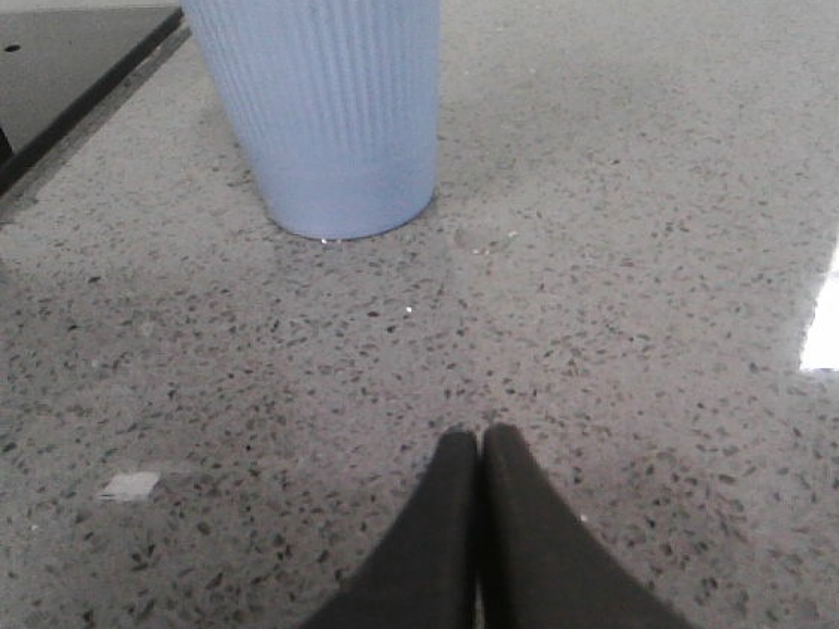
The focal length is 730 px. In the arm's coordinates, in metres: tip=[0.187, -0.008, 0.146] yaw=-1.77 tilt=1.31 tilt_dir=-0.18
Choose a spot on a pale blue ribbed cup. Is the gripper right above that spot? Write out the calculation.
Pale blue ribbed cup: pixel (321, 78)
Spot straight below the gripper: (499, 590)
Error right in the image ≈ -0.039 m
Error up in the image ≈ 0.113 m
Image right, in the arm's axes = (cos(yaw), sin(yaw)) = (cos(-1.77), sin(-1.77)) = (-0.198, -0.980)
Image up, in the arm's axes = (-sin(yaw), cos(yaw)) = (0.980, -0.198)
Move = error right × image right + error up × image up = -0.039 × (-0.198, -0.980) + 0.113 × (0.980, -0.198) = (0.118, 0.016) m
Goal = tip + move = (0.187, -0.008) + (0.118, 0.016) = (0.305, 0.008) m
Length of the move = √(0.118² + 0.016²) = 0.119 m
Lined up (within 0.02 m)? 0.119 ≥ 0.02, so no
